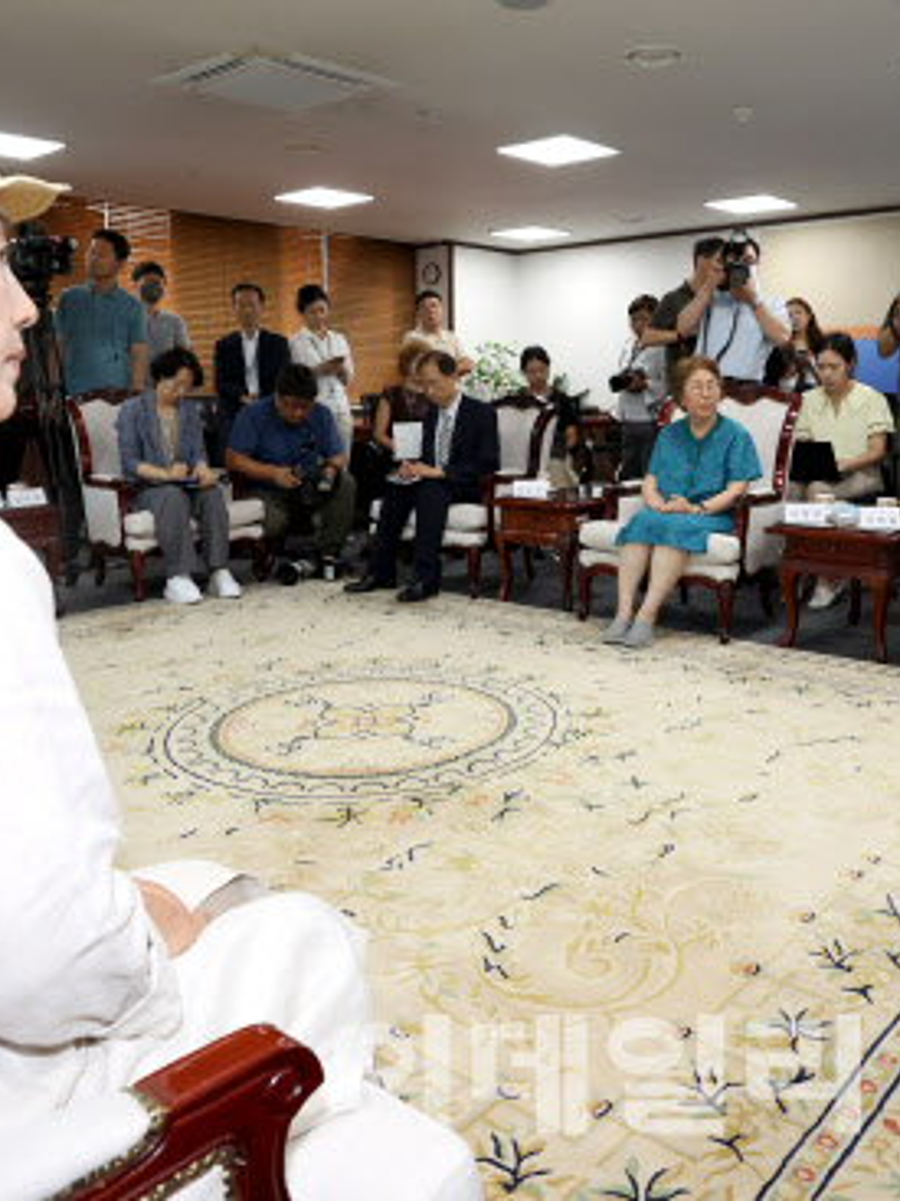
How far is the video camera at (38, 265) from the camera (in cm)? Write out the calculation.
Endpoints: (70, 236), (30, 299)
Physical span ≈ 29.7 cm
Span in pixels = √((70 - 30)² + (299 - 236)²) = 75 px
Focal length ≈ 1050 px
Distance = focal length · physical span / span in pixels = 1050 · 29.7 / 75 = 415.8 cm
